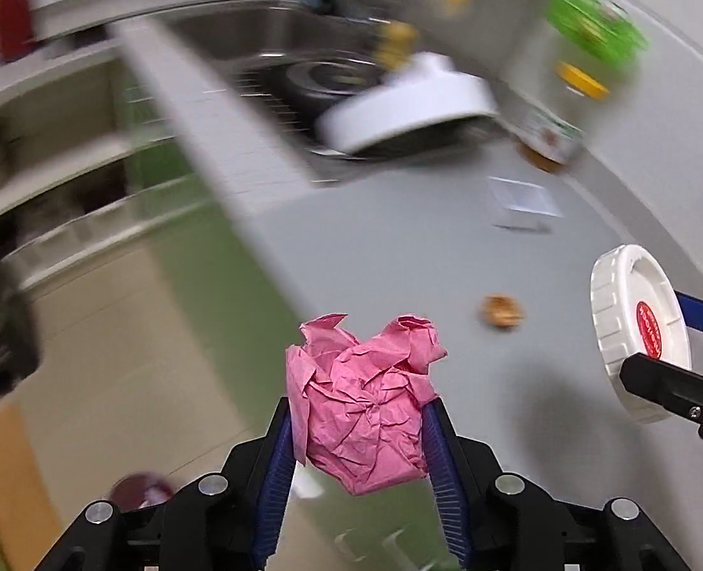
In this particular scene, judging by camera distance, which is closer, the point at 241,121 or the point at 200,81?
the point at 241,121

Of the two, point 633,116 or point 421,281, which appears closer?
point 421,281

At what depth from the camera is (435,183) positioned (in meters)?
0.46

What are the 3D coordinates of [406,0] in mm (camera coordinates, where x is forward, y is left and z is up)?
(687, -114, 627)

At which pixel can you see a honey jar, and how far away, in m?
[554,139], 0.505 m

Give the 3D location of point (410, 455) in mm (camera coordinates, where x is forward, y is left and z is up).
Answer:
(110, -18, -51)

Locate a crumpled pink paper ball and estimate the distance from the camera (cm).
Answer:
(365, 400), 11.1 cm

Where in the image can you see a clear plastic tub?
[524,203]

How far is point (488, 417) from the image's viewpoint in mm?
292

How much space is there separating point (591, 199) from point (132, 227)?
1335 millimetres

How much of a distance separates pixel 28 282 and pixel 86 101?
634 millimetres

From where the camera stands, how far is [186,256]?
72.4 cm

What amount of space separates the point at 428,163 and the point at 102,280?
1.20 m

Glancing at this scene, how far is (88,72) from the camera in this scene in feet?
2.98

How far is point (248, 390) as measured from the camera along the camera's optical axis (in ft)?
2.70

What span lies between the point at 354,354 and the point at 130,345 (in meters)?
1.19

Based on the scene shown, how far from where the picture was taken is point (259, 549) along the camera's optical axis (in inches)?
2.50

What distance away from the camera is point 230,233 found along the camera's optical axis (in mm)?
386

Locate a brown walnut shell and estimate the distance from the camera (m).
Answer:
(502,311), 0.342 m

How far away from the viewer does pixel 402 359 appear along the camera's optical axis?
11.6 centimetres

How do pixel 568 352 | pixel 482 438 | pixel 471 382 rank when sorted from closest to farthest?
pixel 482 438
pixel 471 382
pixel 568 352

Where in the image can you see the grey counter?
[421, 241]

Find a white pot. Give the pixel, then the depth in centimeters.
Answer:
(414, 107), 38.7 centimeters
